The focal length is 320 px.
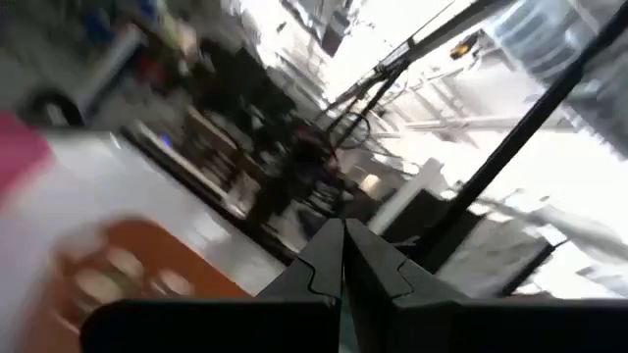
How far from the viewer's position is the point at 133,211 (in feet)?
1.619

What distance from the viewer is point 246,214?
76.6cm

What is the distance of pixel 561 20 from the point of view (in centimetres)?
204.3

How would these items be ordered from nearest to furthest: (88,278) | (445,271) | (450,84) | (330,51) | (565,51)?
(88,278) < (565,51) < (445,271) < (450,84) < (330,51)

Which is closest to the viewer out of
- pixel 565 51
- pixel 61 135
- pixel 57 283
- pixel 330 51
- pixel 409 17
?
pixel 57 283

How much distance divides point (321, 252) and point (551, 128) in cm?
394.7

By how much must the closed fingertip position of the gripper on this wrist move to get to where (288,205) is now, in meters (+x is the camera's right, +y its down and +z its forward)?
(-0.074, 0.043, 0.642)

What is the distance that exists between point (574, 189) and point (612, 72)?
6.041ft

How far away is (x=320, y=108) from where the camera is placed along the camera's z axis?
189.56 inches

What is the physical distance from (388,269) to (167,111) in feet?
15.998

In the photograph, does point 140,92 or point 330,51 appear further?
point 330,51

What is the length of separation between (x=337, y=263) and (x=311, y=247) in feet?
0.036

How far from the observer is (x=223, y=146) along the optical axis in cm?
167.3

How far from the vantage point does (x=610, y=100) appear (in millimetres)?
2110

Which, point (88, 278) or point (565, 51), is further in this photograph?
point (565, 51)

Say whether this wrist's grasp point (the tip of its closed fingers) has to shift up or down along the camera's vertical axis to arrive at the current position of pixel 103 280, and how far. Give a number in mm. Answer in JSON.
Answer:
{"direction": "down", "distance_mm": 63}

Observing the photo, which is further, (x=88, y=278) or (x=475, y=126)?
(x=475, y=126)

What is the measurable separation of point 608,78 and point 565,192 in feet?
6.257

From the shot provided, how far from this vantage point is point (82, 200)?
16.84 inches

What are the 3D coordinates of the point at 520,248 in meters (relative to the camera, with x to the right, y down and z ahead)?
(1.565, 0.532, 2.410)

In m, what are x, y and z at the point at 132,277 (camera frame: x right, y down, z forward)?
(-0.166, 0.090, 0.287)

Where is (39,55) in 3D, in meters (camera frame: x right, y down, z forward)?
(-2.831, -1.268, 3.222)

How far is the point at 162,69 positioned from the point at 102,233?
182.58 inches

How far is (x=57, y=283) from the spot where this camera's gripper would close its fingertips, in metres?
0.216

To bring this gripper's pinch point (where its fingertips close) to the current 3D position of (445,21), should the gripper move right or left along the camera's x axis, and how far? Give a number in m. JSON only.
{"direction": "right", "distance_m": 0.842}

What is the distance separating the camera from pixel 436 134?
4.839 metres

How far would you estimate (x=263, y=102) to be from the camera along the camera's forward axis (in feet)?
10.918
